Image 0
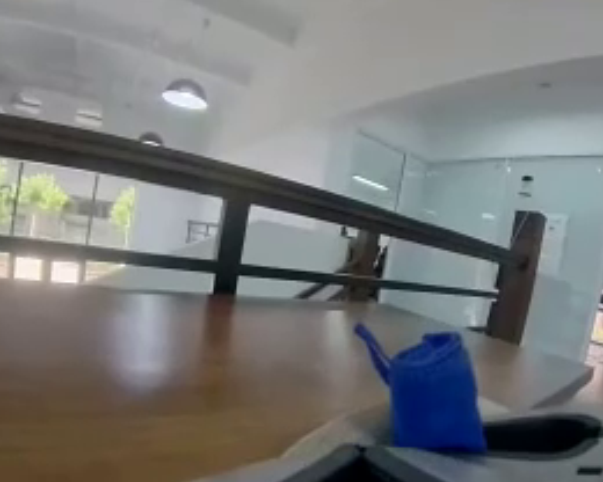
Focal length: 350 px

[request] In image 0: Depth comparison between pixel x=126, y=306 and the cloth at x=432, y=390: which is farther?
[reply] Pixel x=126, y=306 is deeper.
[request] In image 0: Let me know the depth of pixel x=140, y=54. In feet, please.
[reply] Its depth is about 16.0ft.
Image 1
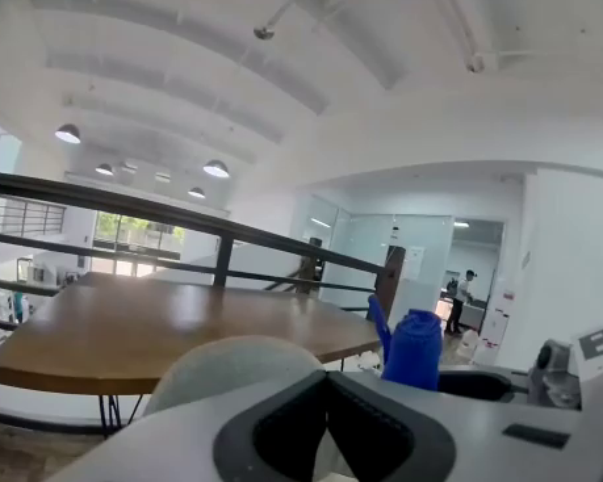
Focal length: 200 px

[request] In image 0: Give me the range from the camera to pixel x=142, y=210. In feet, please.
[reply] Somewhere near 21.4ft.
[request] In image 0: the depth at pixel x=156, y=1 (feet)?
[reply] Somewhere near 12.7ft.
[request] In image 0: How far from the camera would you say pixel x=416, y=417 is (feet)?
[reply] Depth: 0.5ft.
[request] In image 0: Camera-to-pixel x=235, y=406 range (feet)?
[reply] The depth is 0.9ft.
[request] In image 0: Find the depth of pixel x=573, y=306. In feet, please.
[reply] 9.3ft or so.
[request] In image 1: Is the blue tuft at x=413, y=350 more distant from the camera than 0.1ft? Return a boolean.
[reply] true
